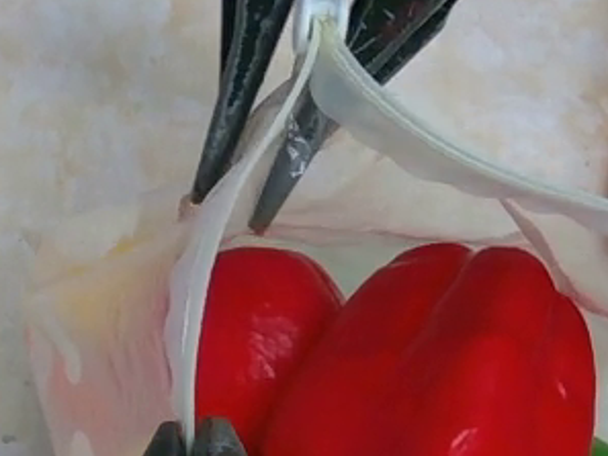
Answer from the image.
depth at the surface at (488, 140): 45 cm.
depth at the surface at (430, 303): 23 cm.
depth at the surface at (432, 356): 21 cm.
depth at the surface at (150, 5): 45 cm.
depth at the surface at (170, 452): 12 cm.
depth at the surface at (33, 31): 43 cm.
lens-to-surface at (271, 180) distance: 21 cm.
